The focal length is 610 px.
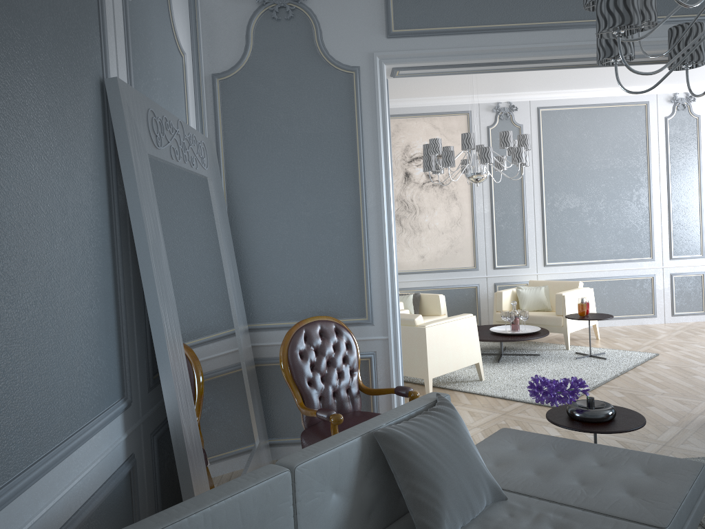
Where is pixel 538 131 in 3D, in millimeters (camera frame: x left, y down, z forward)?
(-2146, -1405, 7035)

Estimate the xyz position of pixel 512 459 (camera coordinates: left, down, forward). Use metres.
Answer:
(-0.61, 0.79, 2.34)

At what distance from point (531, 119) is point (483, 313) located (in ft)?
7.57

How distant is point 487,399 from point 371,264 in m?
1.67

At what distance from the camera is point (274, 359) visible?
11.3 ft

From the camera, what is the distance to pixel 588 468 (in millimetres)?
2220

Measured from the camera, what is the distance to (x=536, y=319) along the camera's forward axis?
6128 millimetres

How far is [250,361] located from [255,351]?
0.59ft

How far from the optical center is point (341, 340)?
3254mm

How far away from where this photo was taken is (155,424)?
2247 mm

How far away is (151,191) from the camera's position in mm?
2070

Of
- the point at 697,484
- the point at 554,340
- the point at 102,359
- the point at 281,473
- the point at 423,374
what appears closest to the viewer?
the point at 281,473

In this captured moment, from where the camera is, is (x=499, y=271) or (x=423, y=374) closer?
(x=423, y=374)

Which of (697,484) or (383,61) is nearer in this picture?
(697,484)

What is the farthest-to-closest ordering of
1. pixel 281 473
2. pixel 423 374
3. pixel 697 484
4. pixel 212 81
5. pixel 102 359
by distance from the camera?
pixel 423 374 > pixel 212 81 > pixel 697 484 > pixel 102 359 > pixel 281 473

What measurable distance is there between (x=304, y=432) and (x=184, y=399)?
1.10 meters

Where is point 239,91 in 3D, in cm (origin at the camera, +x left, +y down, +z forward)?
(63, -90, 339)

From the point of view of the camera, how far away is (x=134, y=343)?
2.07 meters

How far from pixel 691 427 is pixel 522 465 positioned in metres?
1.95

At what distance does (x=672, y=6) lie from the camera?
3.39 m

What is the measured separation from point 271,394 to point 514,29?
2447mm

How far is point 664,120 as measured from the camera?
705 centimetres
